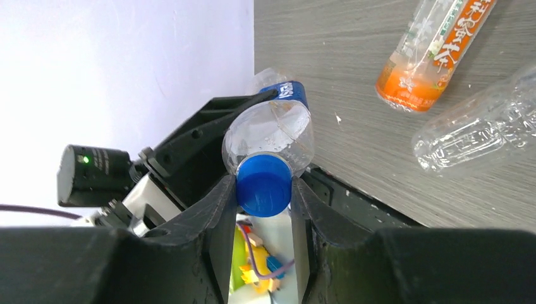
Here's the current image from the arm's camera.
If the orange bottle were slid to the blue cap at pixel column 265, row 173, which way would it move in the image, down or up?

down

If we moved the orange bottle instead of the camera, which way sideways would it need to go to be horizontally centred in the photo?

left

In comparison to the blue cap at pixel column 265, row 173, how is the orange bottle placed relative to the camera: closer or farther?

farther

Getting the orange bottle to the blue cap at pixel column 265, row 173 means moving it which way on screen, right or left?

left

